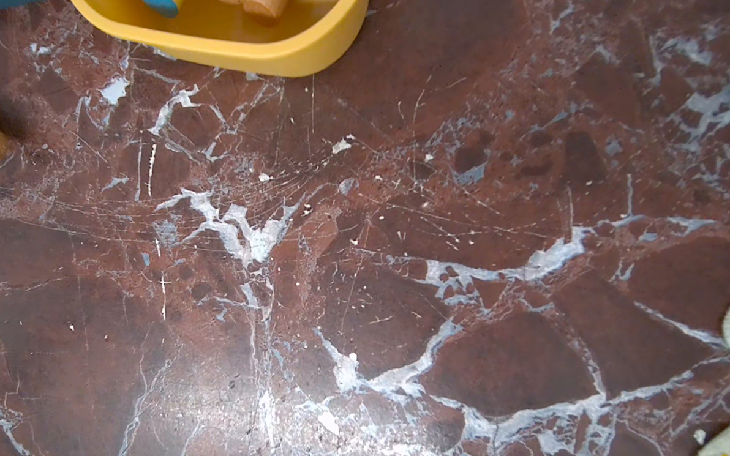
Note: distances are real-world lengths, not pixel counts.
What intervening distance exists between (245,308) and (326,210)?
0.261ft

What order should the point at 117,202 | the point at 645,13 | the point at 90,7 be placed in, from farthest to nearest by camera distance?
the point at 117,202 > the point at 645,13 > the point at 90,7

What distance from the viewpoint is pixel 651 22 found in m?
0.24

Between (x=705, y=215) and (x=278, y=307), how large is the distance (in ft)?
0.77

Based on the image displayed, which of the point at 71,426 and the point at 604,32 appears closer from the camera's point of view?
the point at 604,32

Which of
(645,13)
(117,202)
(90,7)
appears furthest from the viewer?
(117,202)

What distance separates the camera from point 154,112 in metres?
0.26

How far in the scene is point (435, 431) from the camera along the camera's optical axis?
247mm

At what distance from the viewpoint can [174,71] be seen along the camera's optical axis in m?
0.26

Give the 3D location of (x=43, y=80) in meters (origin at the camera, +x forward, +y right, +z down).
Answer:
(0.268, -0.224, -0.096)

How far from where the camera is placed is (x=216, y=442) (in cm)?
25.8

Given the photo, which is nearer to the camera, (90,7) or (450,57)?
(90,7)

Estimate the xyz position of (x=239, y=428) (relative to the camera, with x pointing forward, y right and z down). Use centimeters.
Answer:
(25.7, -8.4, 12.5)

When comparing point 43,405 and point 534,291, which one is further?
point 43,405

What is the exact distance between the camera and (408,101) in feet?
0.82

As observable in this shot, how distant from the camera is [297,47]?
0.622ft

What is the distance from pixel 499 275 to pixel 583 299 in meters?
0.04

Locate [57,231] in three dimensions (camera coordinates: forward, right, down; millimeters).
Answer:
(267, -218, 2)

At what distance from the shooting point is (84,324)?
265 millimetres

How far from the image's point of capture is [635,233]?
24.2 cm

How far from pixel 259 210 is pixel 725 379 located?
267mm

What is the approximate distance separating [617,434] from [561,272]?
0.09 metres

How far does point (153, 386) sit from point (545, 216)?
267 mm
